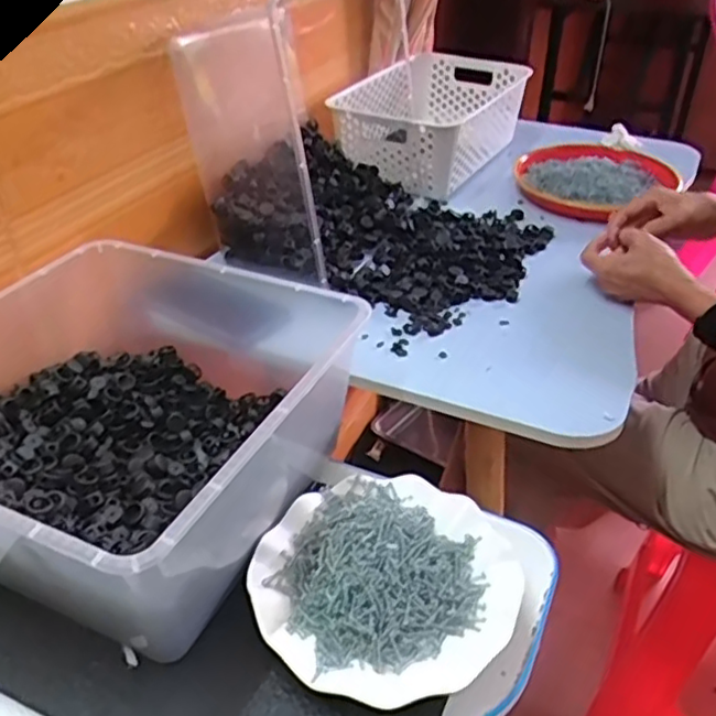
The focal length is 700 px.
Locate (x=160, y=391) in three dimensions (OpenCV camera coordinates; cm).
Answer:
(-18.5, 3.1, 65.9)

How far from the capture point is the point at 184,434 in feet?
2.071

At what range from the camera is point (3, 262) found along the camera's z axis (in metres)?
0.602

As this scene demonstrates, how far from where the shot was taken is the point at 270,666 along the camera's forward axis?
1.534 feet

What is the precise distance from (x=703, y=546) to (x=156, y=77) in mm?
742

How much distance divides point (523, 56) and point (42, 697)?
196.3 cm

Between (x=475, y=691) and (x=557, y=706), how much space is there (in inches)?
30.91

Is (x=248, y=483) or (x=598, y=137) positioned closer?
(x=248, y=483)

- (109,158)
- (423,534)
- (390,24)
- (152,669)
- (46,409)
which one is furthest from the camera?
(390,24)

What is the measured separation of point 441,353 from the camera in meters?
0.668

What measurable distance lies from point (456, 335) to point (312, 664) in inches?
13.92

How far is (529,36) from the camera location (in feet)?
6.283

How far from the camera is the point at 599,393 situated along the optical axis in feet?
2.203

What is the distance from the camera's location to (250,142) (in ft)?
2.825

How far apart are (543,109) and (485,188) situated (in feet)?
3.408

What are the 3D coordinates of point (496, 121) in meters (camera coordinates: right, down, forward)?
(0.206, -0.352, 1.049)

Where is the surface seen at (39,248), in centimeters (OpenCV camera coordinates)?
(-28.4, -9.8, 62.8)

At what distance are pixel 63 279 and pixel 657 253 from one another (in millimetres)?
580

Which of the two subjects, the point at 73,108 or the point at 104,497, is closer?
the point at 104,497

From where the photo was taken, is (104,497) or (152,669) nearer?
(152,669)

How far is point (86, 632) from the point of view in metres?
0.488

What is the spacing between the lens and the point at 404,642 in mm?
462

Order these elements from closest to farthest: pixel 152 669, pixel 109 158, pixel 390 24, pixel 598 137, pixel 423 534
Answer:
pixel 152 669 < pixel 423 534 < pixel 109 158 < pixel 390 24 < pixel 598 137
